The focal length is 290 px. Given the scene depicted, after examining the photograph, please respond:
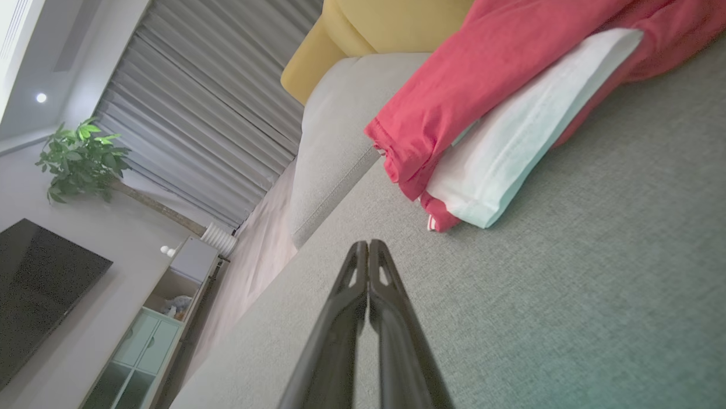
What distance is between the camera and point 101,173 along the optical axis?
9.193 ft

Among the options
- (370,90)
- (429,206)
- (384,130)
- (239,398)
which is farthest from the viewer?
(370,90)

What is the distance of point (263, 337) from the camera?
33.1cm

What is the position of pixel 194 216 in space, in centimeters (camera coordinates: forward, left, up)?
(370.4, 217.5, -15.2)

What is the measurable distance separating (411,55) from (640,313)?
76.1 cm

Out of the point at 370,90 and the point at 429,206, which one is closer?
the point at 429,206

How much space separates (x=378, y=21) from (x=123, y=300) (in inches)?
110.47

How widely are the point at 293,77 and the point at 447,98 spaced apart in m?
2.91

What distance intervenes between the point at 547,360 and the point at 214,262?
10.630ft

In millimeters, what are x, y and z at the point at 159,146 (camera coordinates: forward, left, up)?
(3499, 2455, 704)

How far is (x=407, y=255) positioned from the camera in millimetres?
218

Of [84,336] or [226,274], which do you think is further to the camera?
[226,274]

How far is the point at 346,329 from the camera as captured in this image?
0.07 meters

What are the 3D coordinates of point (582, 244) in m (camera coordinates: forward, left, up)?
(0.133, -0.105, -0.019)

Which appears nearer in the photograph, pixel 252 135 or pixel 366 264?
pixel 366 264

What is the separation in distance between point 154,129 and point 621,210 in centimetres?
427.1

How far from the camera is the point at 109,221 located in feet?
9.11

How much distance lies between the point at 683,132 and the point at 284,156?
3.86 metres

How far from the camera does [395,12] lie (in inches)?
29.74

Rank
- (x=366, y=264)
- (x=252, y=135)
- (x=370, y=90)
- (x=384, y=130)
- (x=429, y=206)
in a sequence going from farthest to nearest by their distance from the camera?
(x=252, y=135), (x=370, y=90), (x=384, y=130), (x=429, y=206), (x=366, y=264)

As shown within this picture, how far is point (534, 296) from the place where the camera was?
135 mm

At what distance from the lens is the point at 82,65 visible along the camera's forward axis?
301.1cm

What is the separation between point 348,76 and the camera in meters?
1.29
